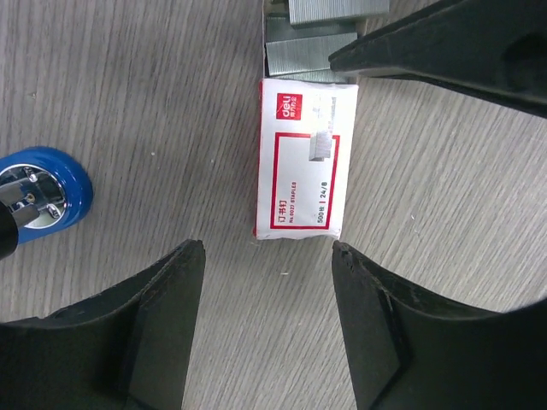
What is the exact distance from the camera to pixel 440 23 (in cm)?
6.7

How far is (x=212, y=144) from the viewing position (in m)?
0.147

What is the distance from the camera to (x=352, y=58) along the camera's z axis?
105 millimetres

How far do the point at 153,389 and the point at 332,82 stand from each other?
12.0 centimetres

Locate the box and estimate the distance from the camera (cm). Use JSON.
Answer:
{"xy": [303, 163], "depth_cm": 14.0}

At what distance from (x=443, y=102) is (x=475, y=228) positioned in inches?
2.66

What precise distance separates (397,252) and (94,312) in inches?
5.62

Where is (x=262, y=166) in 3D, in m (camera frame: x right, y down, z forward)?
(-0.005, -0.017, 0.139)

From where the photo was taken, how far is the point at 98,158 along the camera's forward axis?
5.71 inches

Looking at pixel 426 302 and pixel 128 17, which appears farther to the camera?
pixel 128 17

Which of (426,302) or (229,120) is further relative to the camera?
(229,120)

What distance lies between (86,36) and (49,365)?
0.415 ft

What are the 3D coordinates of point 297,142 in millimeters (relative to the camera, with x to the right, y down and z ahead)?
(10, -26, 137)

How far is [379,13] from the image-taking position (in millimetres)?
119

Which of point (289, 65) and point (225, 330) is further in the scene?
point (225, 330)

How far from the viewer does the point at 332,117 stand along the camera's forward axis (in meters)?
0.135

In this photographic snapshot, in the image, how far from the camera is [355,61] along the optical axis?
4.05 inches

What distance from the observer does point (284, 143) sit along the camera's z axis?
0.449 ft
